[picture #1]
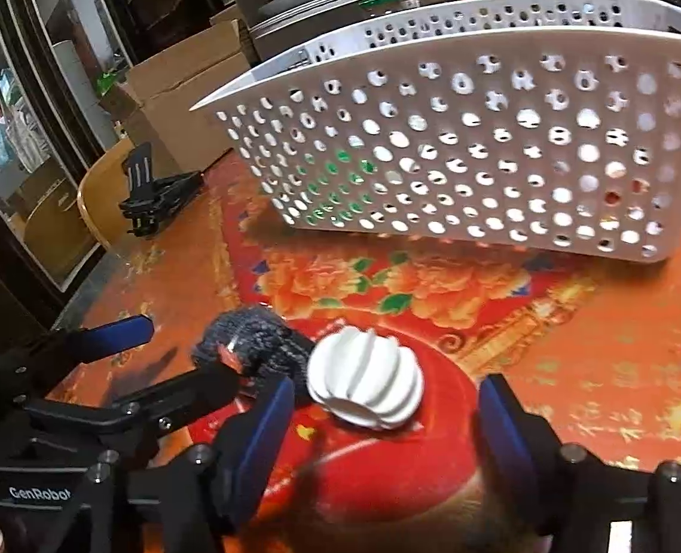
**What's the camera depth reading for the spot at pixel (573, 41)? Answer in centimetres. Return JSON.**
{"answer_cm": 8.5}

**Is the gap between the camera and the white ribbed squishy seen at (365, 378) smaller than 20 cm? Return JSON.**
{"answer": true}

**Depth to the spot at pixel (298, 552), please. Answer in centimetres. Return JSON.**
{"answer_cm": 12.6}

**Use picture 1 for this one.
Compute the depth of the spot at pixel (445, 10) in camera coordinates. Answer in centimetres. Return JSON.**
{"answer_cm": 26.1}

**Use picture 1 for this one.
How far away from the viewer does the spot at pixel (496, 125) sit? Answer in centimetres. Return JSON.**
{"answer_cm": 12.9}

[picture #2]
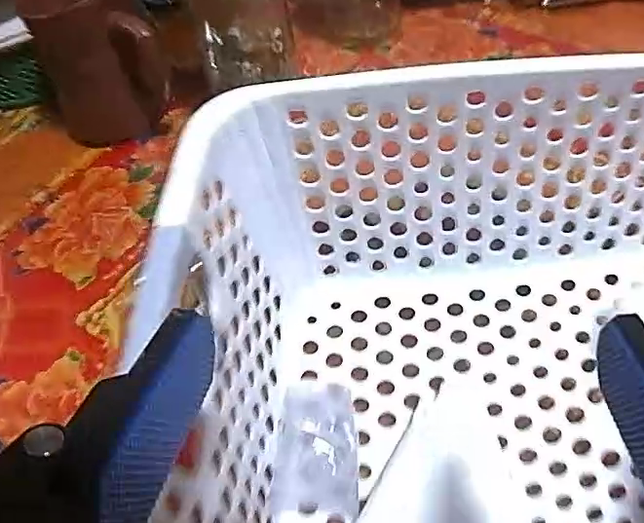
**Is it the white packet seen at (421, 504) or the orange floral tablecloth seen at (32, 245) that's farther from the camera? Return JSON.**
{"answer": "orange floral tablecloth"}

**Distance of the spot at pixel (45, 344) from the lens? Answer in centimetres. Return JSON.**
{"answer_cm": 35.4}

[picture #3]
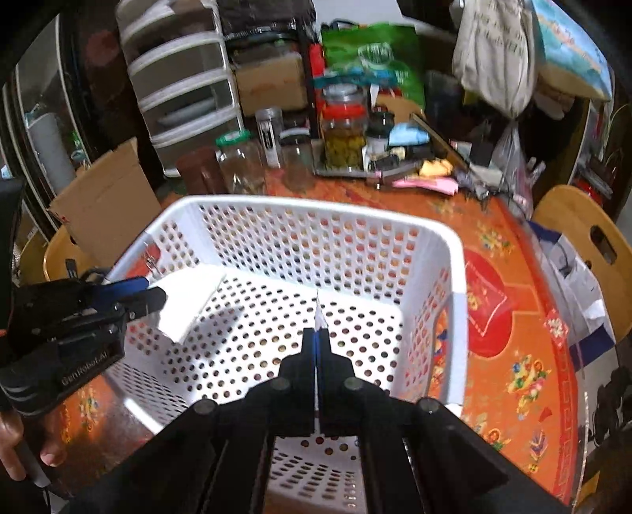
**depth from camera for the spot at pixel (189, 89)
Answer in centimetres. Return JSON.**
{"answer_cm": 36.0}

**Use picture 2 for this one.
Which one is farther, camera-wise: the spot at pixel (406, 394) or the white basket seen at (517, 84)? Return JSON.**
{"answer": "spot at pixel (406, 394)"}

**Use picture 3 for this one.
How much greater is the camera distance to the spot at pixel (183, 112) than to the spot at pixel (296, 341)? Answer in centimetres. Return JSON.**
{"answer_cm": 15.2}

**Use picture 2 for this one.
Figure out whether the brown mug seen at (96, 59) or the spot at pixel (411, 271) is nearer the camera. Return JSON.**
{"answer": "spot at pixel (411, 271)"}

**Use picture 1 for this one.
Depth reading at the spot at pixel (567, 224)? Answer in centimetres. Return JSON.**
{"answer_cm": 15.1}

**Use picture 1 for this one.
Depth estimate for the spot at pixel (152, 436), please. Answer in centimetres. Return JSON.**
{"answer_cm": 12.7}

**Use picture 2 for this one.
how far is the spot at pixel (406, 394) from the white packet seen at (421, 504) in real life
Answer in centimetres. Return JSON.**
{"answer_cm": 5.8}

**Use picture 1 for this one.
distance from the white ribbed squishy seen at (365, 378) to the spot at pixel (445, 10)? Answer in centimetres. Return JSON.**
{"answer_cm": 31.9}

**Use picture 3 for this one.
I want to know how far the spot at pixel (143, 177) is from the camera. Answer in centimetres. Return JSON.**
{"answer_cm": 42.2}

